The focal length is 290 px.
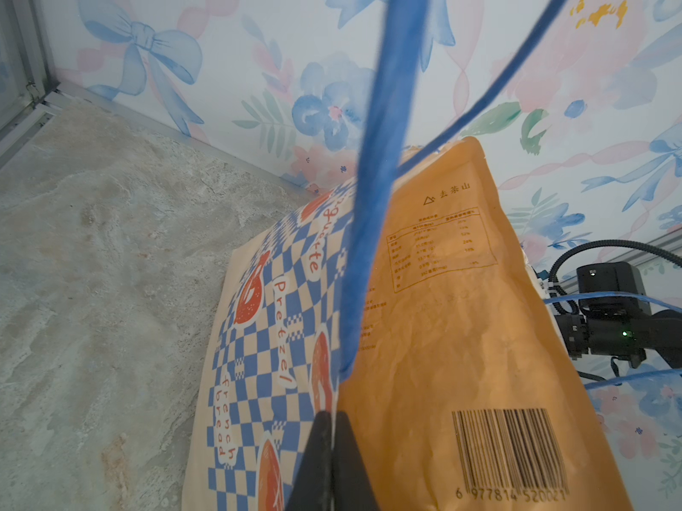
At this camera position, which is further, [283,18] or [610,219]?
[610,219]

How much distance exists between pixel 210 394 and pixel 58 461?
133 mm

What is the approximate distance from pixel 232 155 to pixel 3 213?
0.30 meters

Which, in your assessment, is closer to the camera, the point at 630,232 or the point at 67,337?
the point at 67,337

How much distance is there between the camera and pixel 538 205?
2.051 ft

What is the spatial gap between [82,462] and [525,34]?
64.5 centimetres

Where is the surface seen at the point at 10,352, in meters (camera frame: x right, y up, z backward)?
(-0.287, -0.079, -0.241)

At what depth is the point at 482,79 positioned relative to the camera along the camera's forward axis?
42.1cm

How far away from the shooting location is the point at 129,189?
1.198 feet

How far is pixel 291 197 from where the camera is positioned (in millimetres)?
503

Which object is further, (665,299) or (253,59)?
(665,299)

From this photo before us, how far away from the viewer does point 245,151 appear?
0.50m

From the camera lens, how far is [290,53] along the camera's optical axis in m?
0.40

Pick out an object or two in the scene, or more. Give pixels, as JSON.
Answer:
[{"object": "tan kraft pouch", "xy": [442, 310]}]

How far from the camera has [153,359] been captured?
29.1 centimetres

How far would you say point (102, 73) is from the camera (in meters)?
0.41

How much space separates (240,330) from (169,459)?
162mm

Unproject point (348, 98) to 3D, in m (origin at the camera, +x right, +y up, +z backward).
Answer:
(0.011, 0.224, -0.441)
